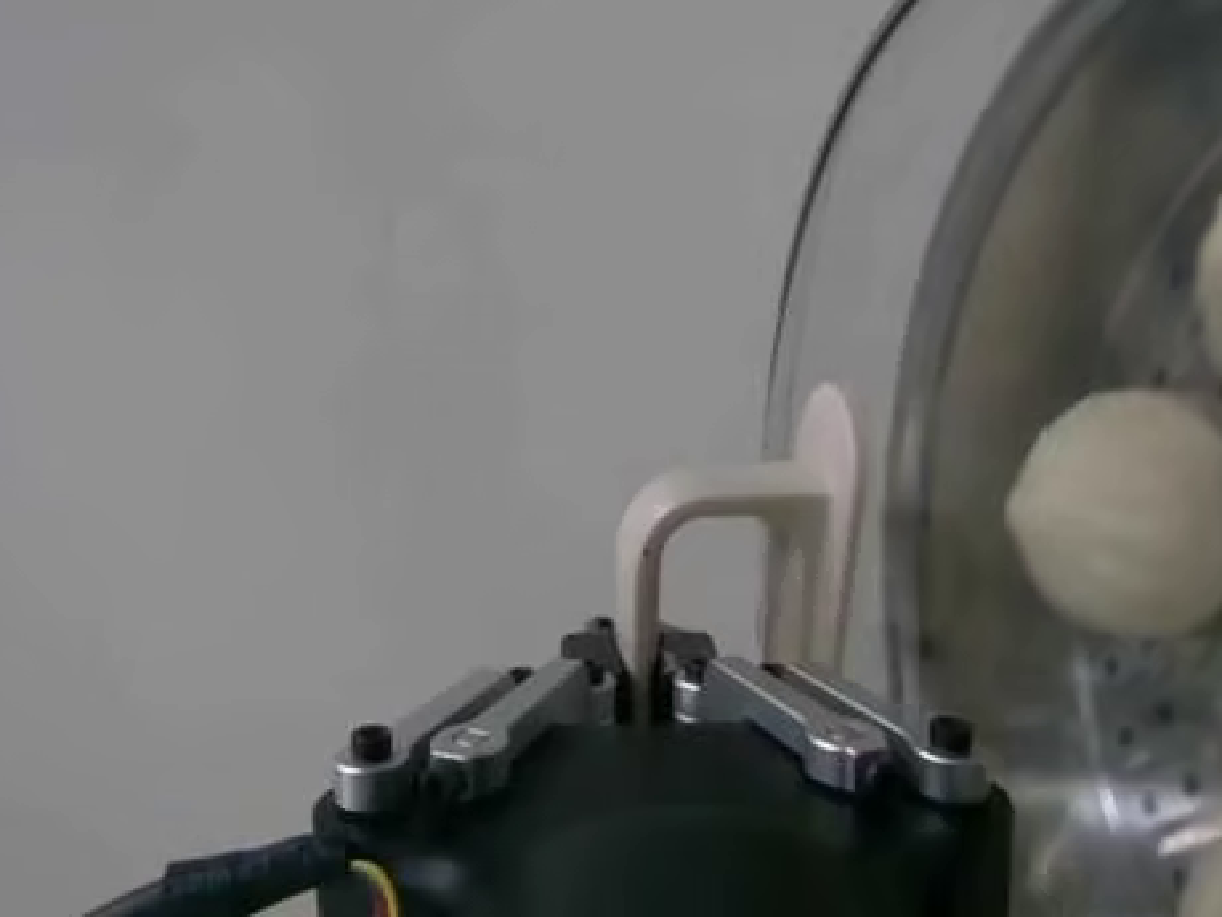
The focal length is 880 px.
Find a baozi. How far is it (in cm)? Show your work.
Location: (1127, 511)
Edge pixels: (1105, 630), (1152, 393)
Size in pixels = √((1152 - 1105)² + (630 - 393)²) = 242 px
Real size ≈ 7.3 cm
Depth = focal length × real size / size in pixels = 880 × 7.3 / 242 = 26.5 cm
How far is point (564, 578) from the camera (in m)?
0.52
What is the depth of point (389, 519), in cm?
51.4
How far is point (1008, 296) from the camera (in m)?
0.30
